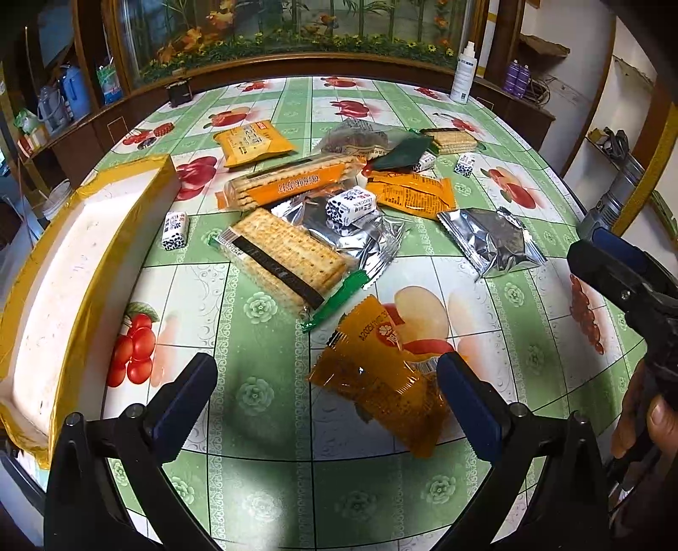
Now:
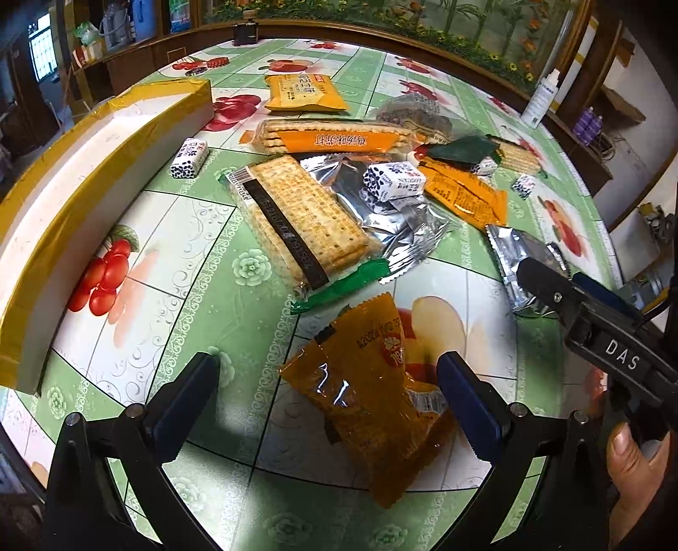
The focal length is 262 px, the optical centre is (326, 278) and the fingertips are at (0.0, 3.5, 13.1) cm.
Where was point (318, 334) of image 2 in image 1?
[329, 340]
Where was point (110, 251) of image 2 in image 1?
[132, 327]
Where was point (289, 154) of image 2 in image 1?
[261, 207]
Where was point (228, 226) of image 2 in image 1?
[229, 279]
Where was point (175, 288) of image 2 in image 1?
[203, 341]
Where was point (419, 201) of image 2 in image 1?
[375, 216]
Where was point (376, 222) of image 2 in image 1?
[346, 243]
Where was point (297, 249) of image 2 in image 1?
[293, 283]
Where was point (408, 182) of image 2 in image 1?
[362, 204]
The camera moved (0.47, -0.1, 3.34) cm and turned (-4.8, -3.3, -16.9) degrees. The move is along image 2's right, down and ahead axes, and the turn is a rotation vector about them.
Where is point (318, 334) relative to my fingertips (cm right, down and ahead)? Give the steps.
Match in image 1: (329, 340)
Lens distortion: small
Without the rotation = (329, 340) rotated by (4.8, 3.3, 16.9) degrees = (329, 318)
Disparity in y = 318 - 334 = -16 px
Pixels from centre = 318 - 278 = 40 px
Depth = (focal length * move down - pixels from centre * move ahead) / disparity = (262 * (-0.1) - 40 * 3.34) / (-16) = (-26.2 - 133.6) / (-16) = -159.8 / (-16) = 10.0 cm
Right of the camera = (x - centre x) * depth / focal length = (318 - 326) * 10.0 / 262 = -0.3 cm
Down from the camera = (y - centre y) * depth / focal length = (334 - 278) * 10.0 / 262 = 2.1 cm
Offset = (right, down, depth) - fingertips = (-0.3, 2.1, 10.0) - (0.0, 3.5, 13.1) = (-0.3, -1.4, -3.1) cm
Would the fingertips close on that exact spot? no
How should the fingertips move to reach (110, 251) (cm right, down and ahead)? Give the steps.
Match in image 1: (132, 327)
Lens distortion: too large to triangulate
Depth: about 12.9 cm
Right of the camera: about -14.3 cm
Down from the camera: about -1.8 cm
Offset = (right, down, depth) - fingertips = (-14.3, -1.8, 12.9) - (0.0, 3.5, 13.1) = (-14.3, -5.3, -0.2) cm
Would the fingertips close on that exact spot? no
